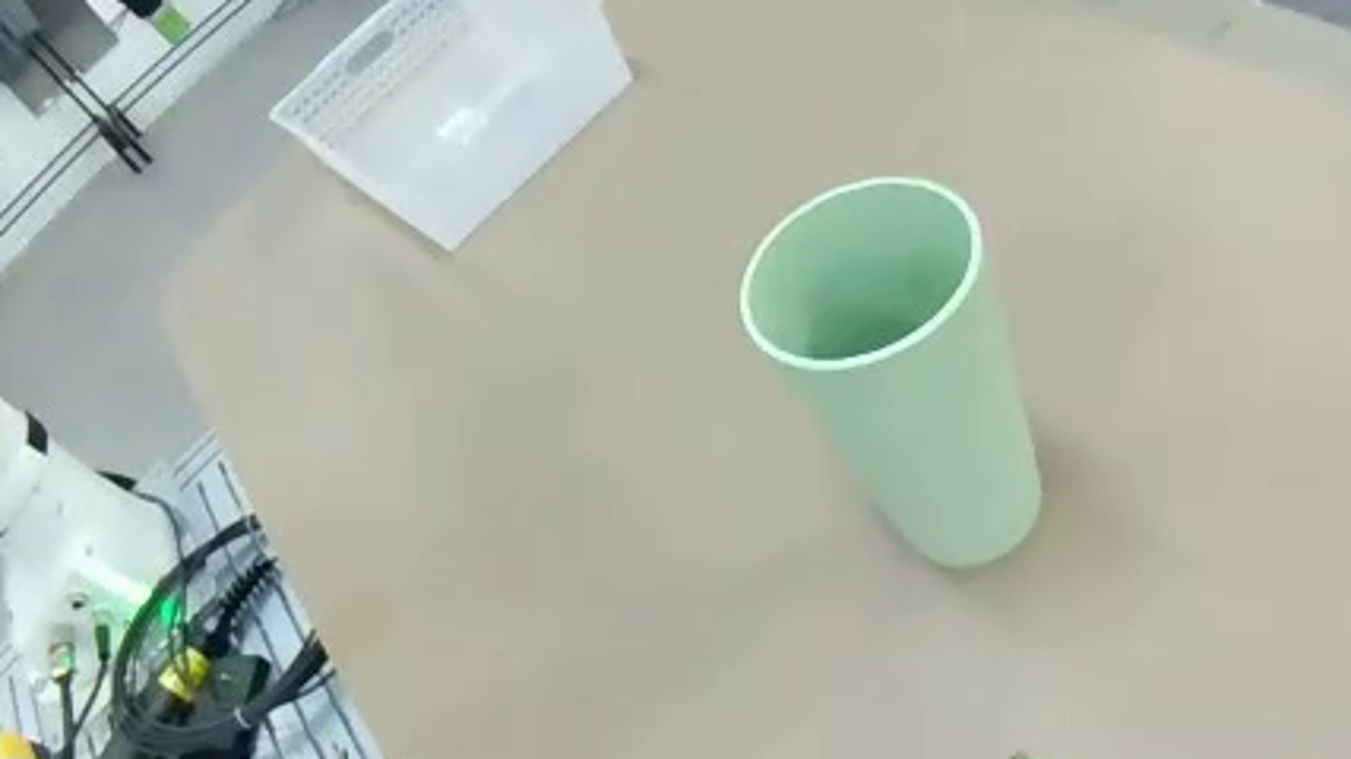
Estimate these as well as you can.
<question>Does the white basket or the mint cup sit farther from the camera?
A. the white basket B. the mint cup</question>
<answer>A.</answer>
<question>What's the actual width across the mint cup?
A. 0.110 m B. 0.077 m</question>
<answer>B.</answer>
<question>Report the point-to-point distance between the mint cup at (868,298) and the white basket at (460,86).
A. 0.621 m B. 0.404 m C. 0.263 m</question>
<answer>A.</answer>
